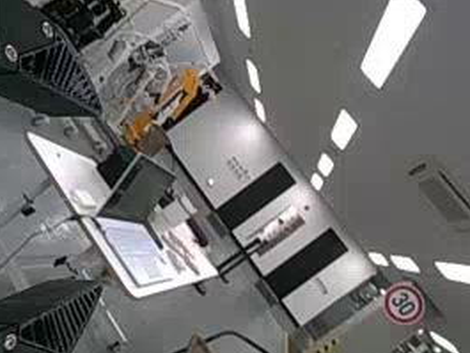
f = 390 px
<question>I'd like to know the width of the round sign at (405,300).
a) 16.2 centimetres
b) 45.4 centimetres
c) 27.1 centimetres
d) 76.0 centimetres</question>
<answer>b</answer>
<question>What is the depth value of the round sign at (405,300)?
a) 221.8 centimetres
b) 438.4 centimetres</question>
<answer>b</answer>
